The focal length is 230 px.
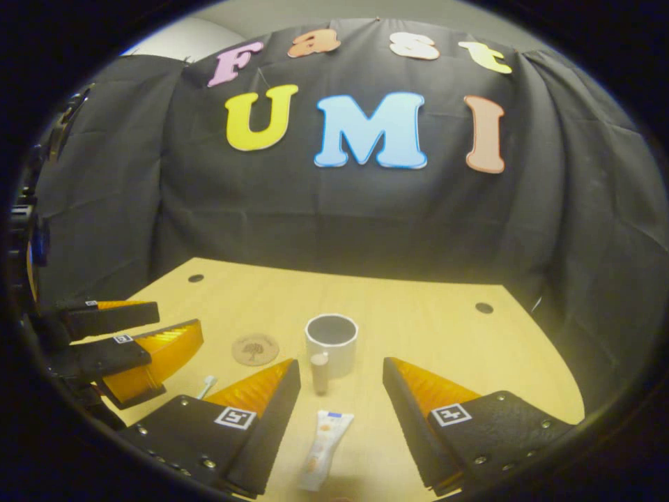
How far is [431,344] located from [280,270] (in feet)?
1.537

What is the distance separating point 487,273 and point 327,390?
0.686m

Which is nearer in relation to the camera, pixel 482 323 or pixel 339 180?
pixel 482 323

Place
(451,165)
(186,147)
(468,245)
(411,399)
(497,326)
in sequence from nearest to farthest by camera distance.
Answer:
(411,399), (497,326), (451,165), (468,245), (186,147)

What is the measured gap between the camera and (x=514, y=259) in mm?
600

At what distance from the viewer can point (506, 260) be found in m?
0.613

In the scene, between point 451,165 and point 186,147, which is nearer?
point 451,165

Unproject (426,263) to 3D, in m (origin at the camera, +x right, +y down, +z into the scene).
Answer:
(0.298, 0.046, 0.684)

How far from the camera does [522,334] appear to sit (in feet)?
1.078

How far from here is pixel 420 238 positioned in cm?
66.1

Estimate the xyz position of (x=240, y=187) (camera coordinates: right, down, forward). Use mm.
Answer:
(-354, -272, 754)

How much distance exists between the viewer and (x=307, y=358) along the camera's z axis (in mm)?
326

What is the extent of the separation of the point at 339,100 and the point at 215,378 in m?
0.891

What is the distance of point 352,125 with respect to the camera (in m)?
0.610

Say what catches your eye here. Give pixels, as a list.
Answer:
- cup [332, 341]

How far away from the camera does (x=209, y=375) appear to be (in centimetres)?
25.8

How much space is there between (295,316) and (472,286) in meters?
0.503

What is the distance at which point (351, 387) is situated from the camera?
0.271m
